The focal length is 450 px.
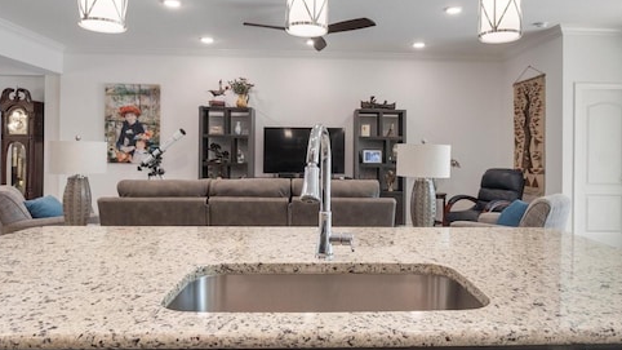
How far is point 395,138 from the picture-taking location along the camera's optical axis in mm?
6104

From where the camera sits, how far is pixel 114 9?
1.60 metres

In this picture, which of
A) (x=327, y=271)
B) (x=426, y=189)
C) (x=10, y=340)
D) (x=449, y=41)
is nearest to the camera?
(x=10, y=340)

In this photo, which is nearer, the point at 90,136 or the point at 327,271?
the point at 327,271

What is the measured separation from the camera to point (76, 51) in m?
6.43

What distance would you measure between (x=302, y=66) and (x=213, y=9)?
1982mm

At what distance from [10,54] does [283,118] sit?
332cm

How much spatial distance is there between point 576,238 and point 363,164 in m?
4.63

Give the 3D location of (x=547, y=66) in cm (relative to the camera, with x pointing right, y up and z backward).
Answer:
(280, 128, -505)

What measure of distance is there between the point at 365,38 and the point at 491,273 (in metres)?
4.81

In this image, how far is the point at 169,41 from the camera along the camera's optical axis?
596 centimetres

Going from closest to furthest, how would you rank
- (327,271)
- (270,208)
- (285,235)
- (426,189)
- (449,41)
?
(327,271) < (285,235) < (426,189) < (270,208) < (449,41)

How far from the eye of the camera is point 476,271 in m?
1.13

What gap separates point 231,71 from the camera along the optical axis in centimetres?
639

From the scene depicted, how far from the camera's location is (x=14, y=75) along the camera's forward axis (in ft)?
23.4

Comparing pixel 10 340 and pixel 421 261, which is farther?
pixel 421 261

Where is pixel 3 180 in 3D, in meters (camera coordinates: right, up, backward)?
(-4.43, -0.06, -6.79)

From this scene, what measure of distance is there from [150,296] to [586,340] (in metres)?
0.81

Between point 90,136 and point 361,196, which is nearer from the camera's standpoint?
point 361,196

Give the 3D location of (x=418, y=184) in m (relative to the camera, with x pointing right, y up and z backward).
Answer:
(0.70, -0.06, -2.86)

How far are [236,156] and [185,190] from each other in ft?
9.50

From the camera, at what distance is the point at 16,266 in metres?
1.20

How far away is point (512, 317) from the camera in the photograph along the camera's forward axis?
80 cm
